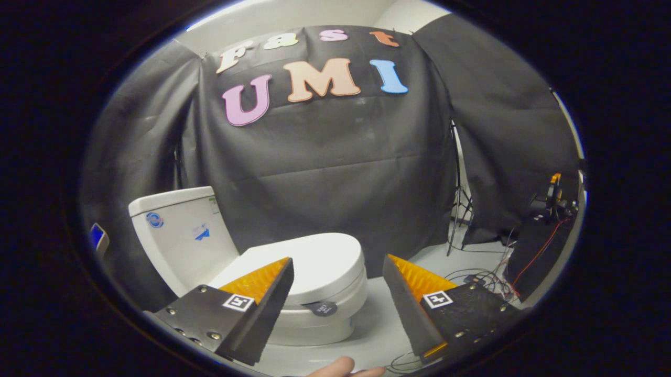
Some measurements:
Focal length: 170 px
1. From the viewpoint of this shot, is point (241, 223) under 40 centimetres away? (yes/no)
no
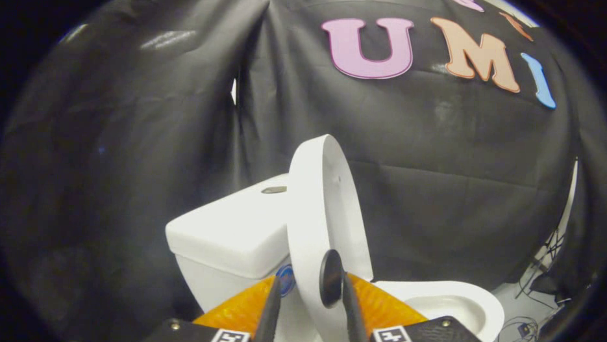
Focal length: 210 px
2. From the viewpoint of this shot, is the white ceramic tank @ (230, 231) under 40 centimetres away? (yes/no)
yes
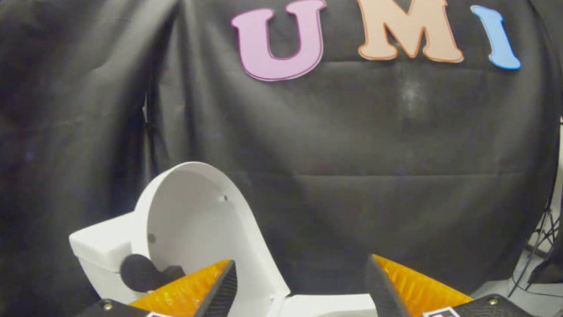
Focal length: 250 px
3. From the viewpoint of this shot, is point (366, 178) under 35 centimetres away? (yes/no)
no
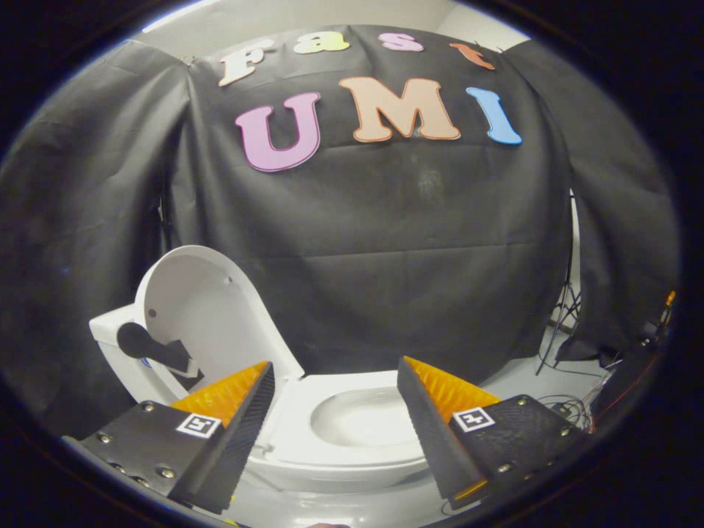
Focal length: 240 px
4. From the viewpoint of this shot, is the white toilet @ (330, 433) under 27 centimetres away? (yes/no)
no
